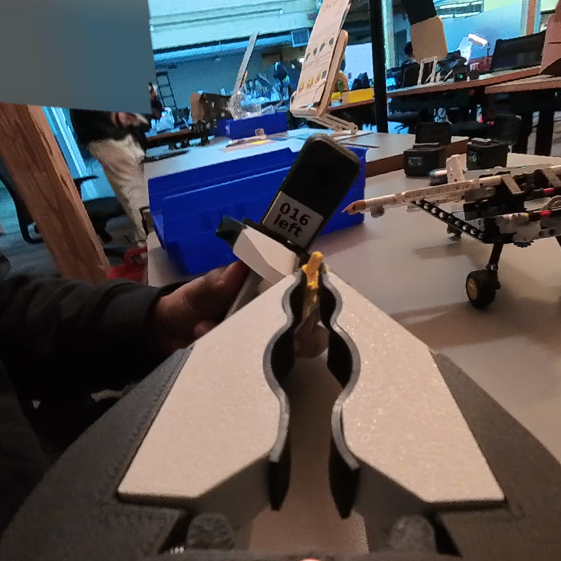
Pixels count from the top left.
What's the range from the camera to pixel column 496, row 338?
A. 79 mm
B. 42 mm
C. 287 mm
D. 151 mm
C

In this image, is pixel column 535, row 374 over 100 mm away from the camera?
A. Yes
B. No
A

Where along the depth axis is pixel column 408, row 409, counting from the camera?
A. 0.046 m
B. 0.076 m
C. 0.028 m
B

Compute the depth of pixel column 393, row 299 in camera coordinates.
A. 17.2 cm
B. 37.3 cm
B

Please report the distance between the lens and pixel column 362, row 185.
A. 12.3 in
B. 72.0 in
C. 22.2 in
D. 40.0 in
C

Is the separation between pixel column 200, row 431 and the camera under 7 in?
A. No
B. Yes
B

